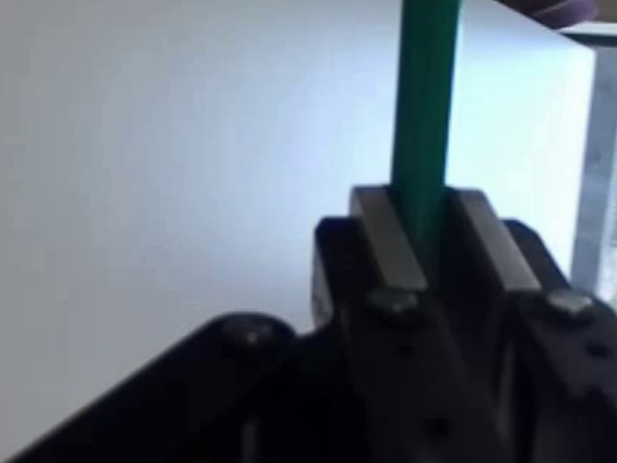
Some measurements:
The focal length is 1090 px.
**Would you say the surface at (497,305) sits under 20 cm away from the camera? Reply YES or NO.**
YES

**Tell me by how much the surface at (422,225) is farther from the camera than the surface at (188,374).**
4.6 cm

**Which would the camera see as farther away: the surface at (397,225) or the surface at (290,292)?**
the surface at (290,292)

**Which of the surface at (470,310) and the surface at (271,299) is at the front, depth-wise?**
the surface at (470,310)

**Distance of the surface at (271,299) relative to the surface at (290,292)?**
4.3 cm

